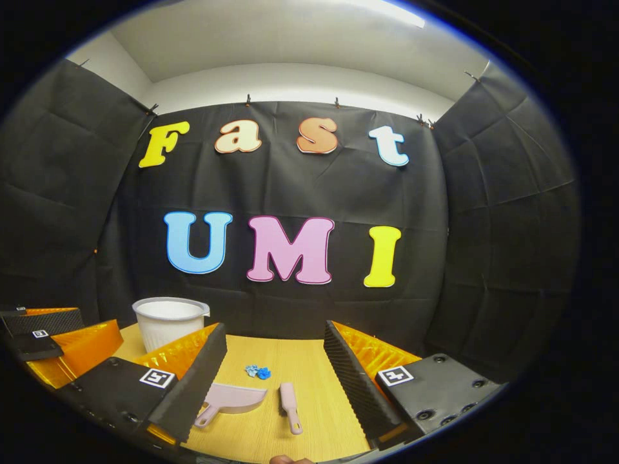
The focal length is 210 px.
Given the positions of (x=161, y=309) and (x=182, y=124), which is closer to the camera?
(x=161, y=309)

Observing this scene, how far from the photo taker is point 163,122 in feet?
2.697

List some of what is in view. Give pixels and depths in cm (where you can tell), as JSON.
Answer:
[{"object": "broom", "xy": [289, 406]}, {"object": "dustpan", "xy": [232, 399]}, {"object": "garbage bin", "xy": [169, 320], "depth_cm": 35.2}, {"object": "desktop", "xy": [304, 361], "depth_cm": 59.3}, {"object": "trash", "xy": [260, 373], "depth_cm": 45.6}]

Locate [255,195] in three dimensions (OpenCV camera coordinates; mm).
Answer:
(-219, -173, 823)

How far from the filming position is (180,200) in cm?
78.0

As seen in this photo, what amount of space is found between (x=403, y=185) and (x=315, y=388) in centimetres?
99.3

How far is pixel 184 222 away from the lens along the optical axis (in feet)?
2.526

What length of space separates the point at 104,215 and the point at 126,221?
0.134m

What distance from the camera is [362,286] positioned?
83.1 centimetres

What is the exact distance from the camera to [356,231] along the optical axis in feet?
2.811

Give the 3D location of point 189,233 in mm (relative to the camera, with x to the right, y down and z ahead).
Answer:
(-507, 6, 770)

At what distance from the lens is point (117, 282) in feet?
2.122

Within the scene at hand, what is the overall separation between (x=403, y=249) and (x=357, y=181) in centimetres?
40.1

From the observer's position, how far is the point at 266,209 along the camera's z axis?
821 mm

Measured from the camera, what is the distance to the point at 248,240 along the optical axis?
0.796 metres

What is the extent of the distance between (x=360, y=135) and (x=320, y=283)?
0.839 metres

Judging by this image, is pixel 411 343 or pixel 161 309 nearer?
pixel 161 309

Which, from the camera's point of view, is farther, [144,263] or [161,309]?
[144,263]
